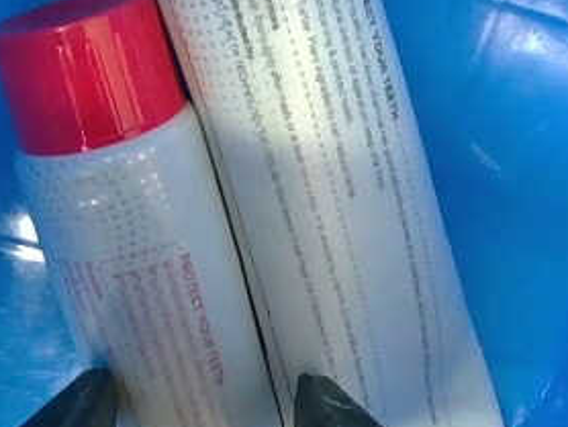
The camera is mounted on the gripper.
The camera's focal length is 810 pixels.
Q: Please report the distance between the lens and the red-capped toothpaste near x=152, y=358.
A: 13.5 cm
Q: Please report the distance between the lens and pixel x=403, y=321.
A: 15.0 cm
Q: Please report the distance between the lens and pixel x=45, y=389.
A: 16.9 cm
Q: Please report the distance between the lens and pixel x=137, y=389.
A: 13.9 cm
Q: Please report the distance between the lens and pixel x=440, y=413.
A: 16.4 cm
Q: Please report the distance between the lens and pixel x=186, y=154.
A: 12.8 cm
